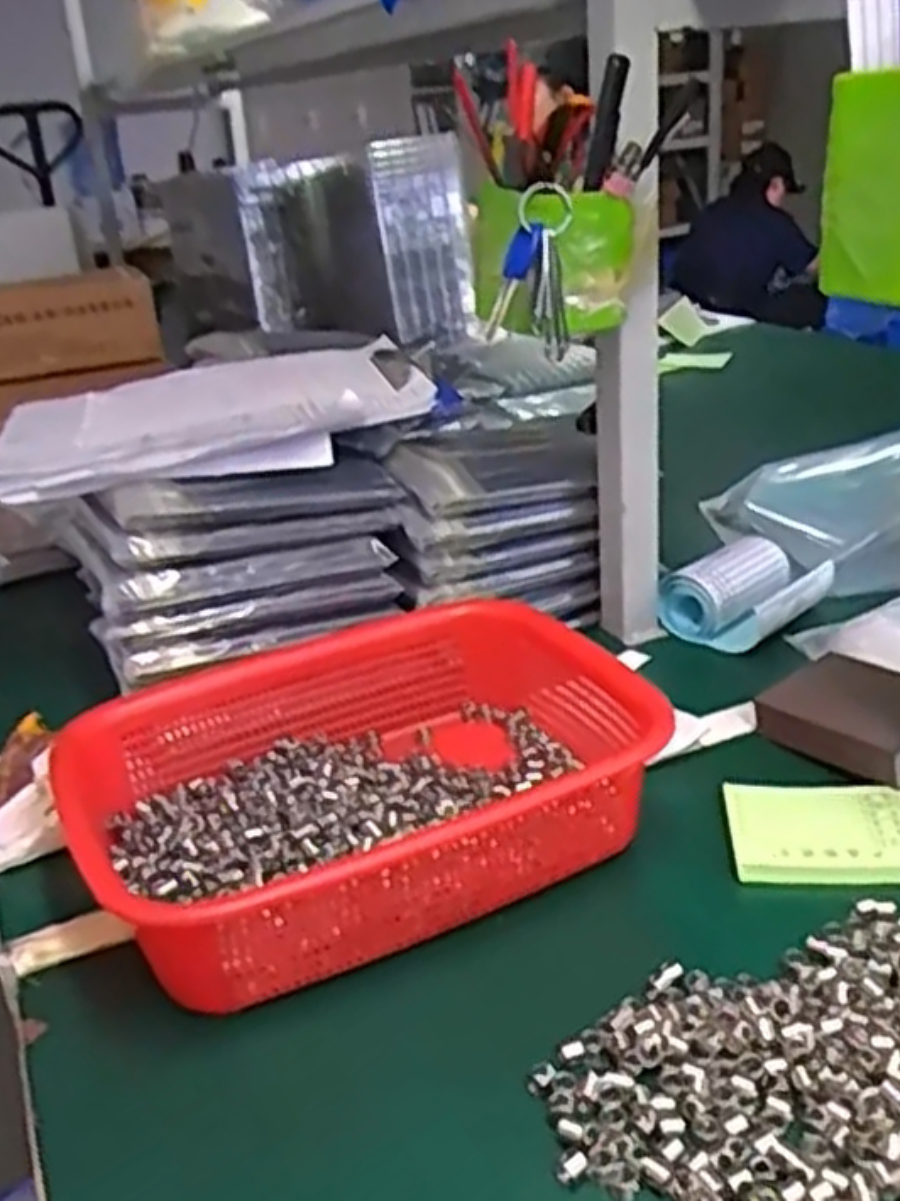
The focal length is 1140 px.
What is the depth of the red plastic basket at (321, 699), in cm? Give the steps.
Edges: (84, 884), (664, 694)
Real size ≈ 31.3 cm
Size in pixels = √((664 − 84)² + (884 − 694)²) = 610 px
Distance from the camera = focal length × real size / size in pixels = 1140 × 31.3 / 610 = 58.5 cm
